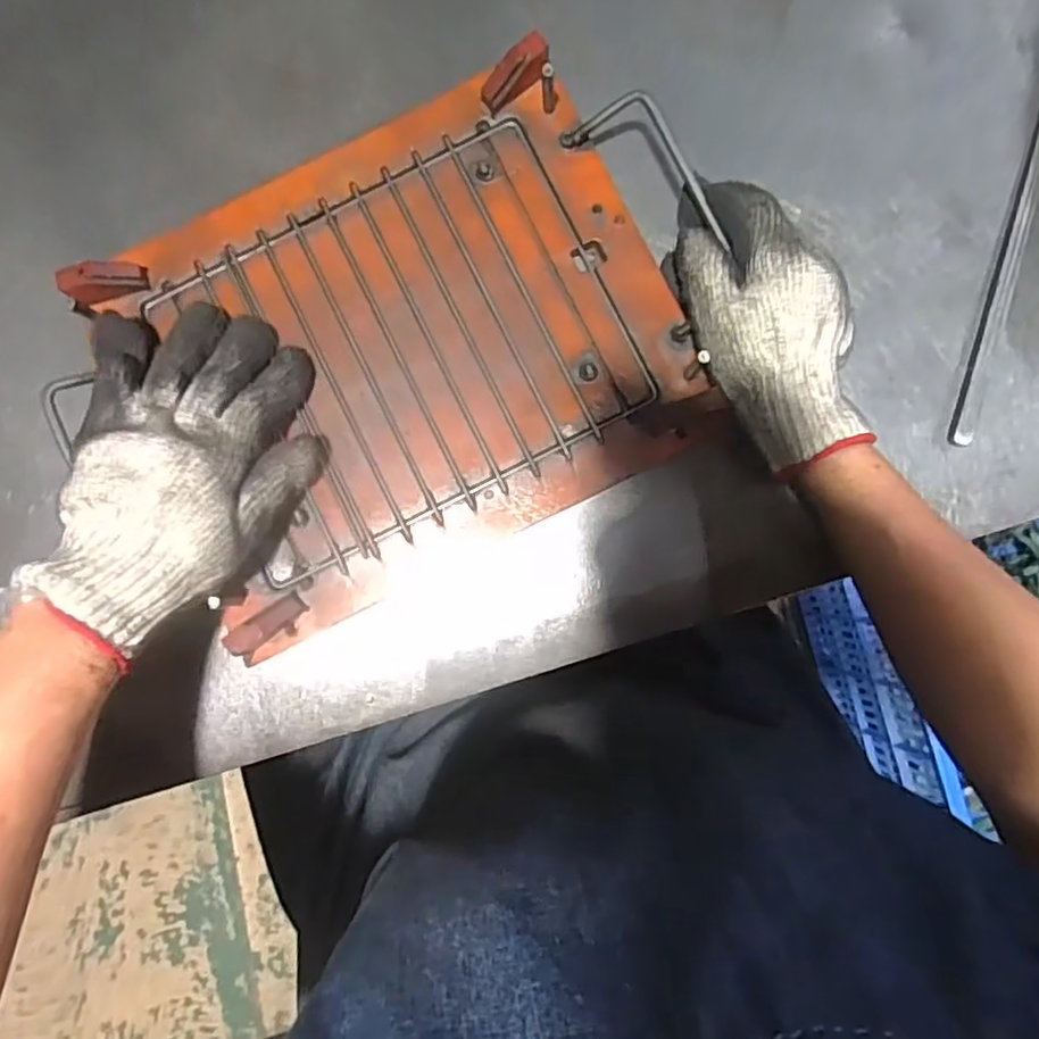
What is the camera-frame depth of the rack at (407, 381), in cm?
40.0
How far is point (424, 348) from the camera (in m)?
0.38
